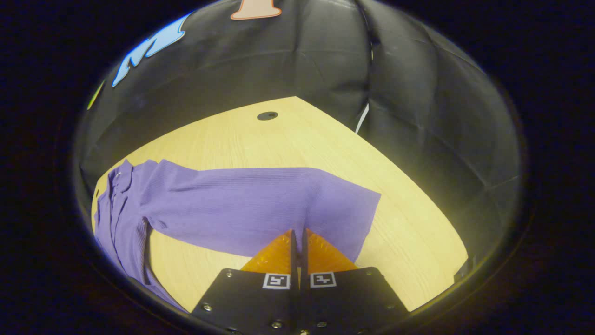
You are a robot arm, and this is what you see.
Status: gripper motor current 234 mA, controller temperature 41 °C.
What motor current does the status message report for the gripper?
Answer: The gripper motor current is 234 mA.
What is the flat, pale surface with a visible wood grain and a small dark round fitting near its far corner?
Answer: It is a light wooden tabletop.
Which of the worktop seen at (288, 135) or pixel (224, 105) is the shorter distance from the camera? Tell me briefly.
Answer: The worktop seen at (288, 135) sits closer.
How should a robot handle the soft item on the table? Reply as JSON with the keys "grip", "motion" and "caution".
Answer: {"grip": "pinch the fabric gently at an edge", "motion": "lift slowly, then spread or fold it", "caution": "avoid snagging or stretching the cloth"}
The point seen at (260, 204) or pixel (293, 152), which one's closer? Tell me briefly.
Answer: The point seen at (260, 204) is nearer.
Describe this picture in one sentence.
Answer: A gripper with orange fingertips reaches towards a purple garment lying on a light wooden table, with black material behind it.
